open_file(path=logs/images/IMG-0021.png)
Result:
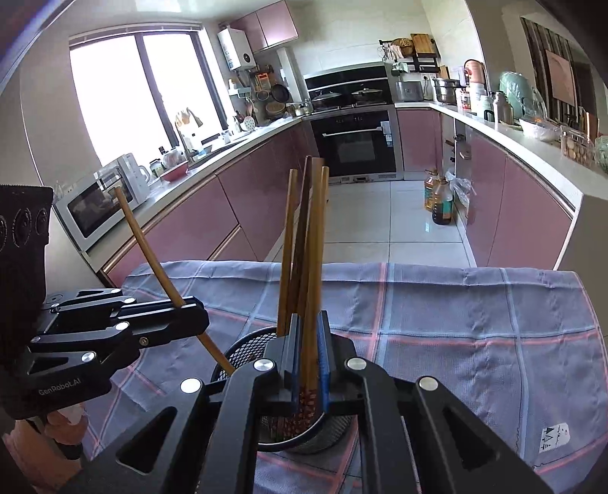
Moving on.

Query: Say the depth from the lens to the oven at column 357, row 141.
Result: Depth: 77 inches.
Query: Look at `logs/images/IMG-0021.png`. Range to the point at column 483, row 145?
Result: It's 27 inches away.
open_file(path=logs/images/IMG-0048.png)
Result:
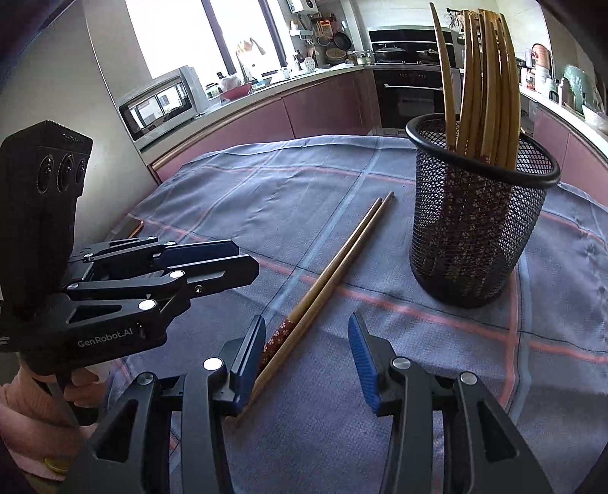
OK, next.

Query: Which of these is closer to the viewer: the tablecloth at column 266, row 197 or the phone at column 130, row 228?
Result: The tablecloth, I think.
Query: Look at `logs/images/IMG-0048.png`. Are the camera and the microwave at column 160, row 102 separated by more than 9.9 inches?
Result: yes
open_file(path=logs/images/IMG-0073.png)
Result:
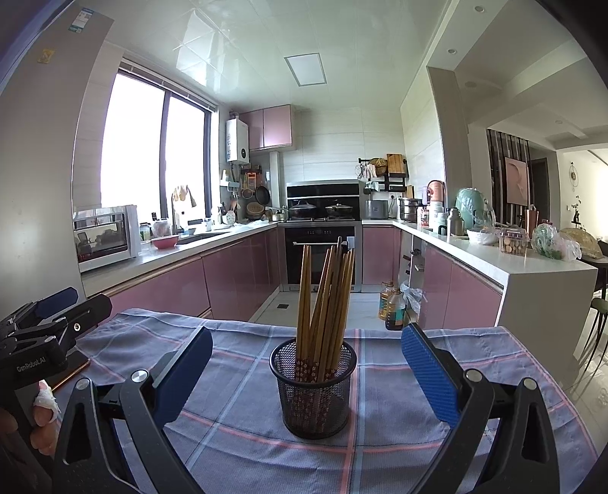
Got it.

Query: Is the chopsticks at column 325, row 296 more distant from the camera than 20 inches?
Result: no
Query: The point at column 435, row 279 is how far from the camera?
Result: It's 44 inches away.
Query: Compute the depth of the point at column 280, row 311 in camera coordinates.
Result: Maybe 86 inches.
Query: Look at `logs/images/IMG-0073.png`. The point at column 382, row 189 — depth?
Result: Its depth is about 105 inches.
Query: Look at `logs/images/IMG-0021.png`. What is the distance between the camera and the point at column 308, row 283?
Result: Around 5 inches.
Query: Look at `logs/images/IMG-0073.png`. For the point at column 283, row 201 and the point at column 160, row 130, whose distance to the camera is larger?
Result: The point at column 283, row 201 is further.
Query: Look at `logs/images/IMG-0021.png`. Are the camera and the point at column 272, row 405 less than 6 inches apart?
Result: yes
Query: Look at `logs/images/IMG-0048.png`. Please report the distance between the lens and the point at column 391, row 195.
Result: Estimated at 8 inches.
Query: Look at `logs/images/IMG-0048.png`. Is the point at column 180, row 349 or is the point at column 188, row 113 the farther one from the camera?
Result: the point at column 188, row 113
